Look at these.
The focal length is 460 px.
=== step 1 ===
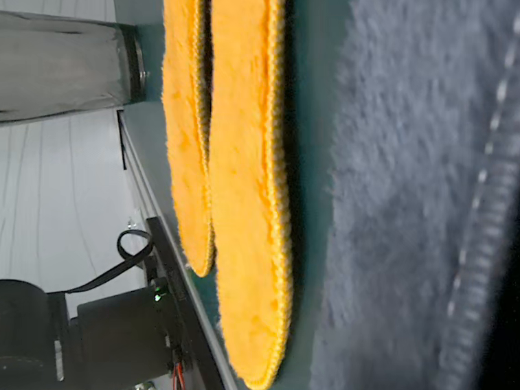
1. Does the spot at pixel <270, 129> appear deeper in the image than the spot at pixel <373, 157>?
Yes
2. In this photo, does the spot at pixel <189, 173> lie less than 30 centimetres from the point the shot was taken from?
Yes
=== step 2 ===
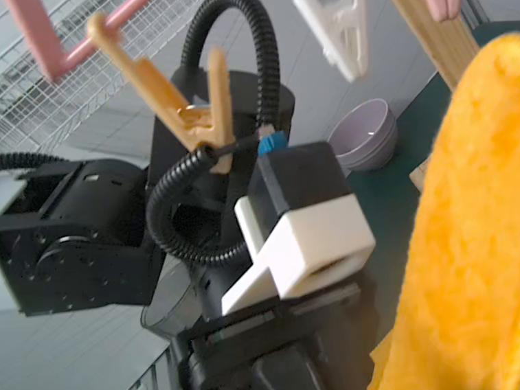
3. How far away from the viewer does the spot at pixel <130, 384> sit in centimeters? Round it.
80 centimetres
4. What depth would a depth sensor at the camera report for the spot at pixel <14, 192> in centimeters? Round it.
28 centimetres
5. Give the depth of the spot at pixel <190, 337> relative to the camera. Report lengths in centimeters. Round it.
22 centimetres
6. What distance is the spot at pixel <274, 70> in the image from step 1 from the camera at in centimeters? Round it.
13 centimetres
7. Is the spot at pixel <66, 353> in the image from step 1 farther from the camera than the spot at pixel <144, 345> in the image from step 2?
No
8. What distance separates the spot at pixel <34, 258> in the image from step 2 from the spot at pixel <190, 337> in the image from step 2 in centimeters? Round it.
10 centimetres
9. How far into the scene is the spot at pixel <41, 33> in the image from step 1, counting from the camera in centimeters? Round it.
37 centimetres
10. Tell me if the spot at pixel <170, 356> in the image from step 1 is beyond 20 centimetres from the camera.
Yes
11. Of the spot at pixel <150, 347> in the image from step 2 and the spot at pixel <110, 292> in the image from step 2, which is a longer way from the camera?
The spot at pixel <150, 347> in the image from step 2
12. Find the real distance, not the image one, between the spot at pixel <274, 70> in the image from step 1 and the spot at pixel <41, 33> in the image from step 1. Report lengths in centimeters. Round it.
30 centimetres
